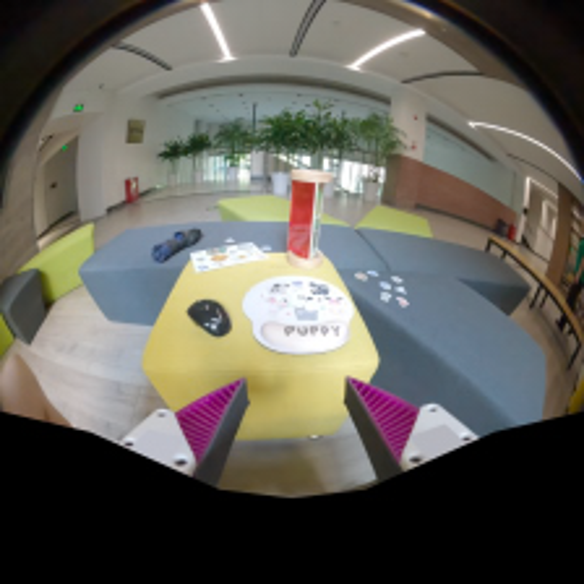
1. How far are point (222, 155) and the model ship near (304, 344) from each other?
I don't see any model ship in this image.
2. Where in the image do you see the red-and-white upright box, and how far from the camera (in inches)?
(303, 217), 21.6 in
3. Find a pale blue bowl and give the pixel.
No pale blue bowl in view, so I can't say.
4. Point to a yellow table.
(262, 379)
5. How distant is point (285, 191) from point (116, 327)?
~142.6 in.
